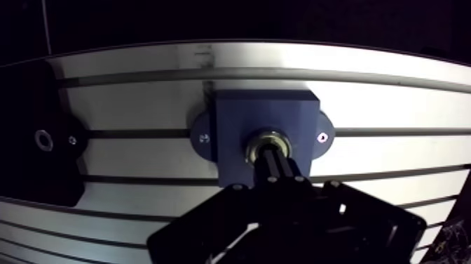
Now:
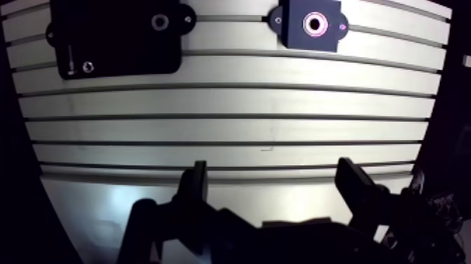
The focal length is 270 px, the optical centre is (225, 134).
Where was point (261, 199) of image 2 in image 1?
out of view
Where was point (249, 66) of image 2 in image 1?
[176, 197]
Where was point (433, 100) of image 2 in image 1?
[453, 201]
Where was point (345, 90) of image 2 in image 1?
hidden
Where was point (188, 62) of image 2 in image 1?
[93, 191]
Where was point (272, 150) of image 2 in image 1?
out of view
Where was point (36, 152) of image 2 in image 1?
out of view
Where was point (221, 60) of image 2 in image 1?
[134, 189]
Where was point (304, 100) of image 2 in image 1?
hidden
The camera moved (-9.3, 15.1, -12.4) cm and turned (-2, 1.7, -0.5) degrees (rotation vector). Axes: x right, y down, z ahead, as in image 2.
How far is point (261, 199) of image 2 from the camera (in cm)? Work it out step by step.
In image 1: out of view, so can't triangulate
Estimated depth: about 49.3 cm
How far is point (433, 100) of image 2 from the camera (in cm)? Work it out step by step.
In image 1: (453, 201)
Lens distortion: too large to triangulate
Estimated depth: about 40.1 cm
